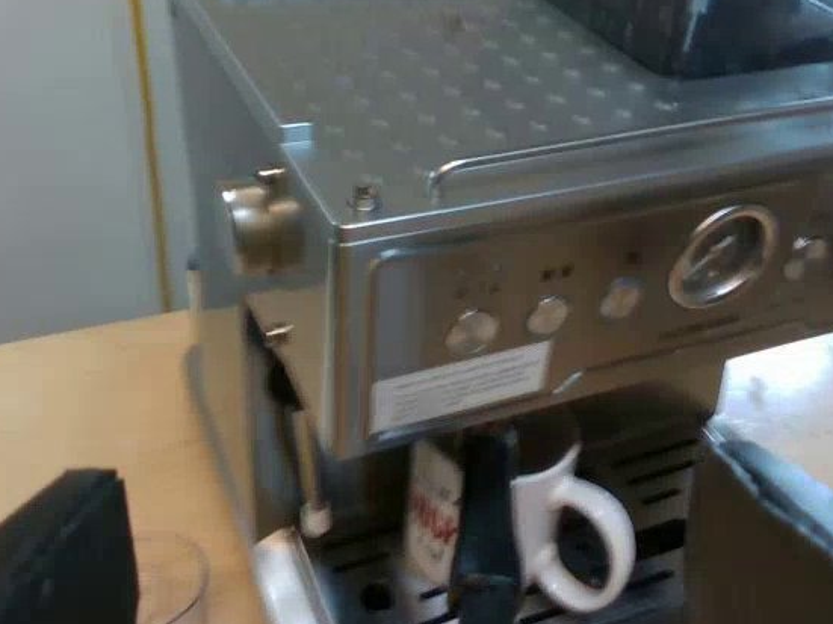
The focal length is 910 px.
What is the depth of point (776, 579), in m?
0.10
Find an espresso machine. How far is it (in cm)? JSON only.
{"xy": [528, 174], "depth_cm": 29.3}
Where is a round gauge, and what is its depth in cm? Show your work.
Pixel: (726, 256)
Opposite edges: (696, 307), (754, 206)
Apparent size = sqrt((754 - 696)^2 + (307 - 206)^2) = 116 px
True size: about 4.4 cm
Depth = focal length * true size / apparent size = 910 * 4.4 / 116 = 34.5 cm
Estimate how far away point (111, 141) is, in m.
0.98
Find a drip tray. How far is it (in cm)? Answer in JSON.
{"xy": [387, 612], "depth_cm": 46.7}
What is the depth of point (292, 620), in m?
0.47
